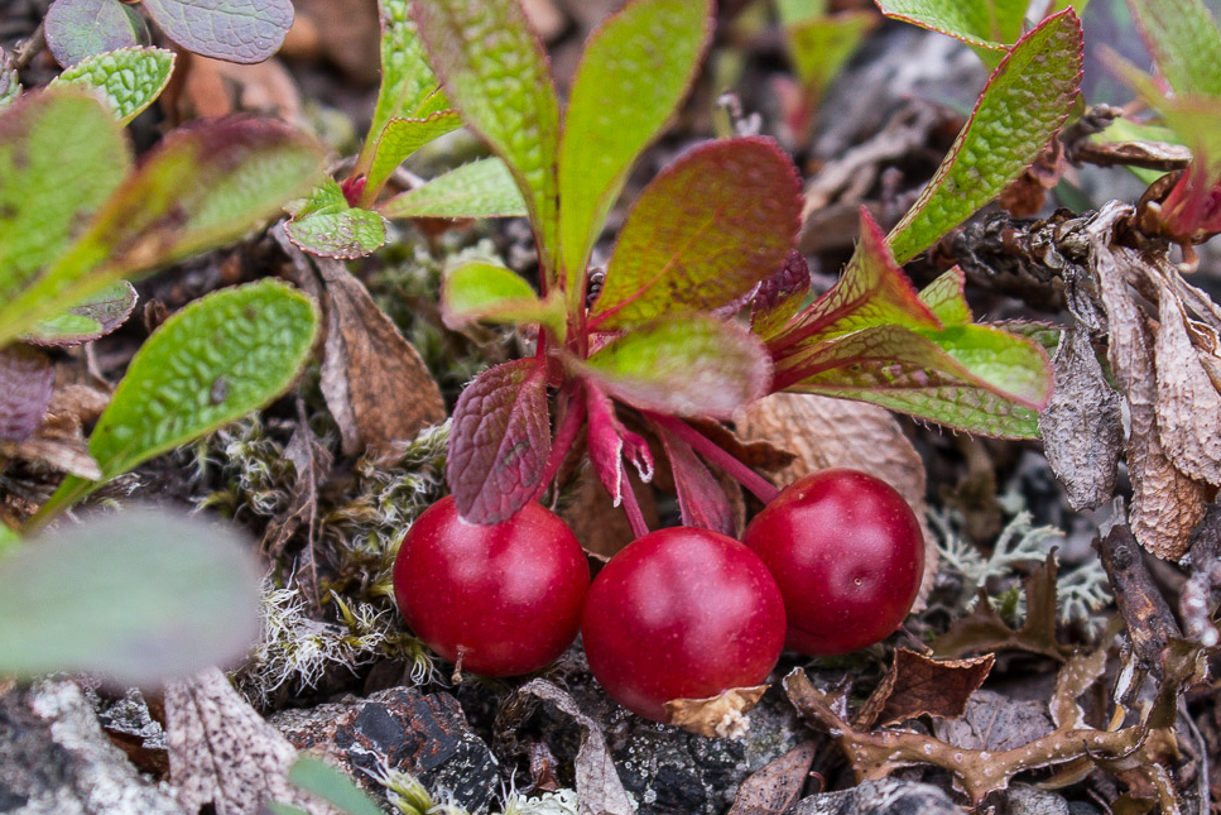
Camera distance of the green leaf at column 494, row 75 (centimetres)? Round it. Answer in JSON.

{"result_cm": 7}

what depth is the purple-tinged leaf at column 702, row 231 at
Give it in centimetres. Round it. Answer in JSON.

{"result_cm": 7}

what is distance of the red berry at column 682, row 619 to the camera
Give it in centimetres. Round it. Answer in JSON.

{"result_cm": 7}

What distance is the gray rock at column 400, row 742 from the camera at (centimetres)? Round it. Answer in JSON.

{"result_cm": 8}

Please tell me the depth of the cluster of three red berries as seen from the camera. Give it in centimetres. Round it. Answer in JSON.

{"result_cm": 7}

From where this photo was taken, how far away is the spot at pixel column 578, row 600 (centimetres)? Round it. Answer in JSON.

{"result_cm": 8}

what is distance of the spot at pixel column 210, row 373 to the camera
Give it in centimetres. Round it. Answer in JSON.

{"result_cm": 7}

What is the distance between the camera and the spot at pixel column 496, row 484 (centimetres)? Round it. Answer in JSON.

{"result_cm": 7}

